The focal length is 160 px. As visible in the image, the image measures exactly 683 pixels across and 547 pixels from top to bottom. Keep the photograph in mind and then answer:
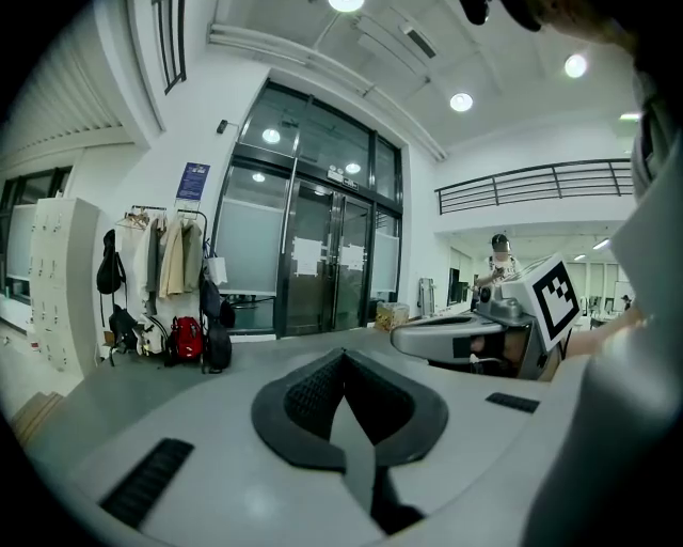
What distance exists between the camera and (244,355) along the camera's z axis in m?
1.58

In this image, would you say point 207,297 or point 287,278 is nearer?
point 207,297

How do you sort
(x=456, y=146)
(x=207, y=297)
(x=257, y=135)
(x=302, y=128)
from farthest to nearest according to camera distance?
(x=456, y=146) → (x=302, y=128) → (x=257, y=135) → (x=207, y=297)

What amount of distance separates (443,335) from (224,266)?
176.9 centimetres

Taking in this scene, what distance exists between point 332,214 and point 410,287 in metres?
2.28

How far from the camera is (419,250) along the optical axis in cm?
355.8

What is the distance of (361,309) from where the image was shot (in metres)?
3.04

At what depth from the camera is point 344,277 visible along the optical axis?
9.155 ft

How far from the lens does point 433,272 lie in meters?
3.97

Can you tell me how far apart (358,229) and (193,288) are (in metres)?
2.58

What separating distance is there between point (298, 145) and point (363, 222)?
5.890ft

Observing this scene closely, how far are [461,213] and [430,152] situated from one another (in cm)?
206.3

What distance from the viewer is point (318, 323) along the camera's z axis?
2.56 metres

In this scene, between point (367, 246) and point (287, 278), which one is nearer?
point (287, 278)

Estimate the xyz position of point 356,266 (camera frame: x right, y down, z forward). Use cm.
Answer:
(28.6, -5.7, 293.3)

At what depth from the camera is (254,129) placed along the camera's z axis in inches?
73.40

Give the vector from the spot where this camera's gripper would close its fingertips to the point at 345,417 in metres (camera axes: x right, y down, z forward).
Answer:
(0.021, 1.028, 0.828)

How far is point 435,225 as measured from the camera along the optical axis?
3994mm

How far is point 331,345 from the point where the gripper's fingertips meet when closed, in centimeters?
229.4

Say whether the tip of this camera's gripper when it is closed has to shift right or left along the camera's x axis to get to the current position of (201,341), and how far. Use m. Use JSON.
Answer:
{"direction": "left", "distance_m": 1.359}

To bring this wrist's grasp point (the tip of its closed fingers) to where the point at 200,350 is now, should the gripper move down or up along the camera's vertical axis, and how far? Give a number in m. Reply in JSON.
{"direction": "down", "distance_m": 0.718}

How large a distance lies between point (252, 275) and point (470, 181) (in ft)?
17.23

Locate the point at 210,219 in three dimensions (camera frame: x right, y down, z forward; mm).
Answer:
(-1489, -572, 1506)

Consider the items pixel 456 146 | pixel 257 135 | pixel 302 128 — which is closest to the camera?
pixel 257 135

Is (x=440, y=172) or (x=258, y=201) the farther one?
(x=440, y=172)

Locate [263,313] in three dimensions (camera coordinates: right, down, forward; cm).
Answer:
(-113.1, 63.6, 216.0)

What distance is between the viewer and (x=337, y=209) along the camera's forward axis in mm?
2657
